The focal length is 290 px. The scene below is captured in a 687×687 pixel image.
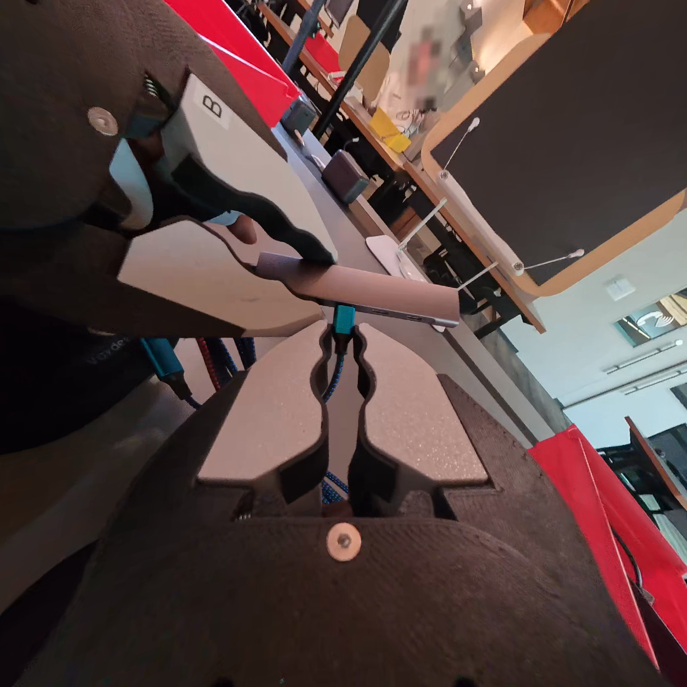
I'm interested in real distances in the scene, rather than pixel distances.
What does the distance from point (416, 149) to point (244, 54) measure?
8.805 ft

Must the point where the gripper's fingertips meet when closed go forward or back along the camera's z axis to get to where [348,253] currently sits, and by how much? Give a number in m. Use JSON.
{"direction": "forward", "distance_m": 0.308}

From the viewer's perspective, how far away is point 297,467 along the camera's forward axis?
0.222ft

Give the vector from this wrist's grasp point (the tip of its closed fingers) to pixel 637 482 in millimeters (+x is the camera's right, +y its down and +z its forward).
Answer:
(2231, 1067, 2045)

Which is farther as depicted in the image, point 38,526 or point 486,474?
point 38,526

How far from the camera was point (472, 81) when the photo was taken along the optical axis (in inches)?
192.88

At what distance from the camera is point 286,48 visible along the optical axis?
1.762m

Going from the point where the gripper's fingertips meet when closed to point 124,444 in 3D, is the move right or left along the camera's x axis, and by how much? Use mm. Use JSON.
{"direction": "left", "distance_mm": 106}

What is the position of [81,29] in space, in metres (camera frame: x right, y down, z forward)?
(-0.060, -0.072, 0.066)

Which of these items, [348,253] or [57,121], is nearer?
[57,121]

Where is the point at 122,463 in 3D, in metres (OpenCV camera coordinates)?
(-0.103, 0.056, 0.135)

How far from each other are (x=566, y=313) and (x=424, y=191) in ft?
12.014

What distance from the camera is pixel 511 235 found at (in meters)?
0.463

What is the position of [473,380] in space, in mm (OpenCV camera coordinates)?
(235, 66, 522)

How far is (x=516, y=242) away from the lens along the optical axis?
0.463m

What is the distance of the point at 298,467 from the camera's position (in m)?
0.068

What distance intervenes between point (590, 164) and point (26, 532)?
66.5 cm

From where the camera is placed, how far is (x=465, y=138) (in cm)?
46.0

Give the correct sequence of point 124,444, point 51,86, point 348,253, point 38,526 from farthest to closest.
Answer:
point 348,253 > point 124,444 > point 38,526 > point 51,86

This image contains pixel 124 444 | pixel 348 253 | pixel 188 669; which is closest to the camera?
pixel 188 669

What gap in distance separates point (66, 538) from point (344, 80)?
5.862 feet

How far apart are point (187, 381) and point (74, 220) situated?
123 mm

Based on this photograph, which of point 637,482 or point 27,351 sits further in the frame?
point 637,482

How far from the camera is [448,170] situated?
0.473m

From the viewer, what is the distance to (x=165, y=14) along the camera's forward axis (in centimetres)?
8.3

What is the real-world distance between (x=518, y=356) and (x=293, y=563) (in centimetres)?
521.9

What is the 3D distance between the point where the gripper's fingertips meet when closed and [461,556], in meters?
0.108
